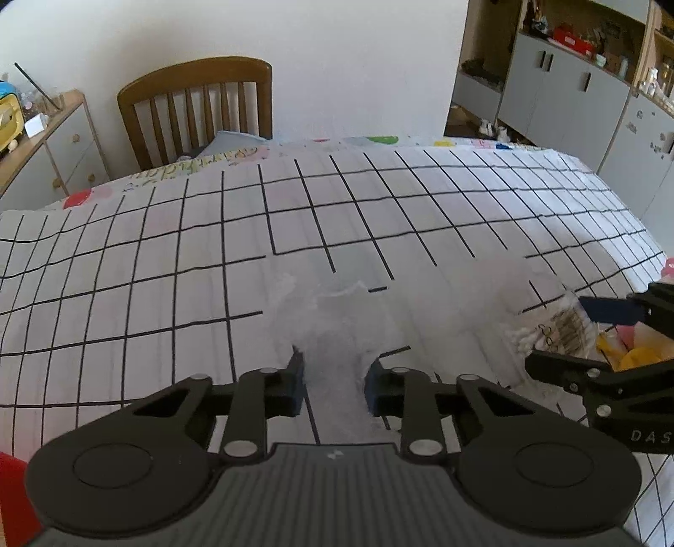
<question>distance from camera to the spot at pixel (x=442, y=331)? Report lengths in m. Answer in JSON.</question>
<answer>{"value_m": 0.194}</answer>
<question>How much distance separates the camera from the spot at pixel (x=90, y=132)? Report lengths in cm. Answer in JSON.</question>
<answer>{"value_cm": 64.8}</answer>
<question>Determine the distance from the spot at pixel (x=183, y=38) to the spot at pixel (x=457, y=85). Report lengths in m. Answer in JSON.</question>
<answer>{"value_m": 2.548}</answer>
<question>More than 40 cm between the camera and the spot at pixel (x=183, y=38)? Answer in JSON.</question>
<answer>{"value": true}</answer>
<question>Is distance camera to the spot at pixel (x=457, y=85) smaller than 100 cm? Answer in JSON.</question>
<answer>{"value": false}</answer>
